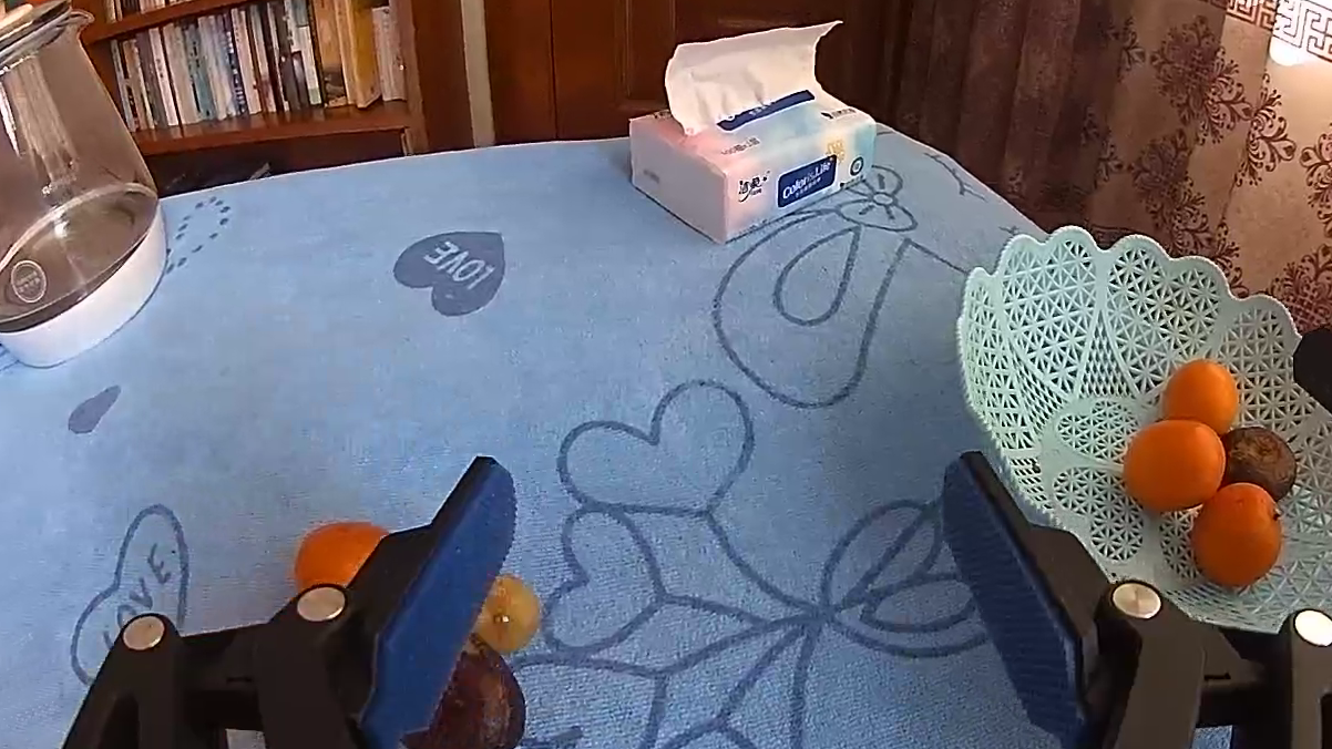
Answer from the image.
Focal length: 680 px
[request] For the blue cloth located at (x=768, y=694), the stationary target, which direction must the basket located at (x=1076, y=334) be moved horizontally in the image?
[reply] Left
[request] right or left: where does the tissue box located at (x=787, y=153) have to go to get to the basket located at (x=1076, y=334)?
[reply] Right
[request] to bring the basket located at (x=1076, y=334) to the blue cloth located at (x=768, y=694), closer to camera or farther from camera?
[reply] Closer
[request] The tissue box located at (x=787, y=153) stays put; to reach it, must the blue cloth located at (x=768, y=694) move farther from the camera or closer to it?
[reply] Farther
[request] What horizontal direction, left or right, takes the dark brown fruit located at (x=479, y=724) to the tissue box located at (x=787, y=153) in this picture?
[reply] Right
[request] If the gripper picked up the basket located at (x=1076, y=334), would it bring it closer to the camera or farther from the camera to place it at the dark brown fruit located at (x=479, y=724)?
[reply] Closer
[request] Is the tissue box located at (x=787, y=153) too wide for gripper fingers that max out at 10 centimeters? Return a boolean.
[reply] False
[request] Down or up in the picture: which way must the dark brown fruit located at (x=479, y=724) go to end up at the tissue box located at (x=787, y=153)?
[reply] Up
